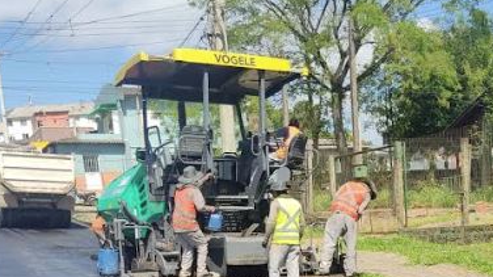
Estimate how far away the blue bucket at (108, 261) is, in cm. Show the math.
Edges: (107, 247), (107, 275)
Physical span ≈ 34.1 cm
Span in the image = 275 - 247 = 28 px
Focal length ≈ 690 px
Distance from the camera = focal length * physical span / span in the image = 690 * 34.1 / 28 = 840.3 cm
